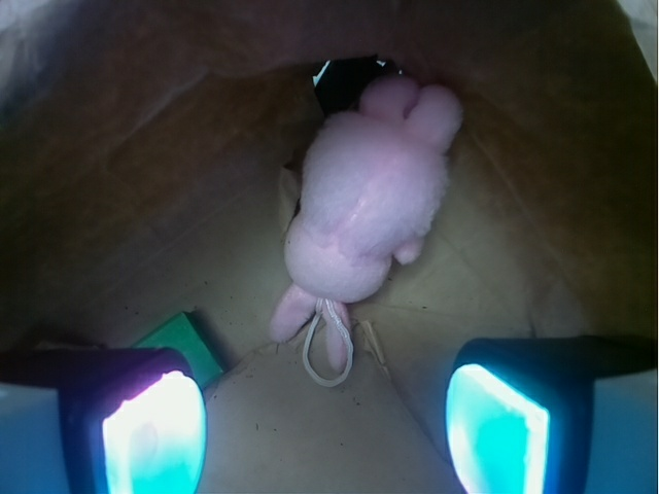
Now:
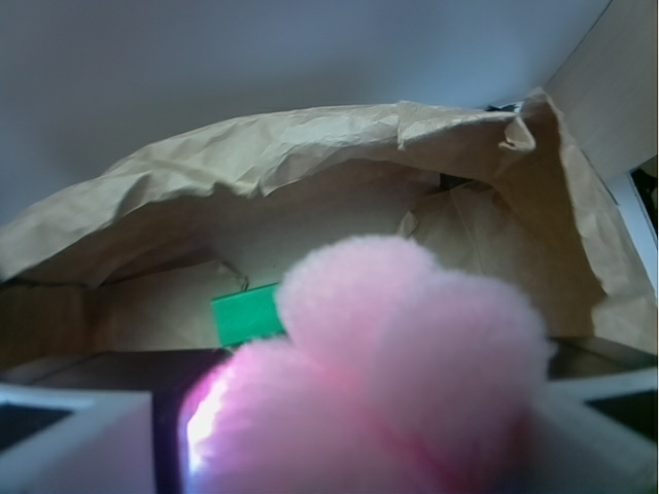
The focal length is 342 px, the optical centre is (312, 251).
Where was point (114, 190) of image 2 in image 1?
out of view
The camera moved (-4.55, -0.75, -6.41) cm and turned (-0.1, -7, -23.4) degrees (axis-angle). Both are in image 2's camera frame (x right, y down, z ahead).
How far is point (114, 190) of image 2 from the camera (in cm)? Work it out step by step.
Same point in image 1: out of view, so can't triangulate
Depth by eye ≈ 10.3 cm
